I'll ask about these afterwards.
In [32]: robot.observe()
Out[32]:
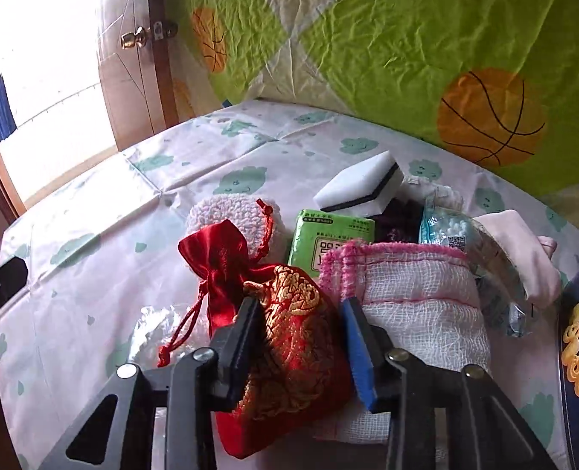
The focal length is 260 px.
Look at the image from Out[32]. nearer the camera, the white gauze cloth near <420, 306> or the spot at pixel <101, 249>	The white gauze cloth near <420, 306>
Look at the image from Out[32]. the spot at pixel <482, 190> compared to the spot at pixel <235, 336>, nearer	The spot at pixel <235, 336>
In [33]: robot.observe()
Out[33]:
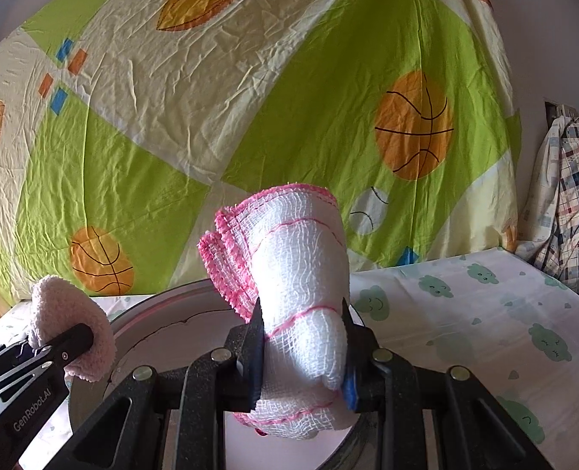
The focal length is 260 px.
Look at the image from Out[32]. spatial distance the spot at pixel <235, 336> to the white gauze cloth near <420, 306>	84 mm
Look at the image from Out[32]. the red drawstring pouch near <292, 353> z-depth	91 mm
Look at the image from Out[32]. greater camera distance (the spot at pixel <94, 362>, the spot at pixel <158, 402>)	The spot at pixel <94, 362>
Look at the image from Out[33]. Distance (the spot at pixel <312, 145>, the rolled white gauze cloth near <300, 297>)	287 mm
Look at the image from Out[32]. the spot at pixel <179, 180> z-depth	269 mm
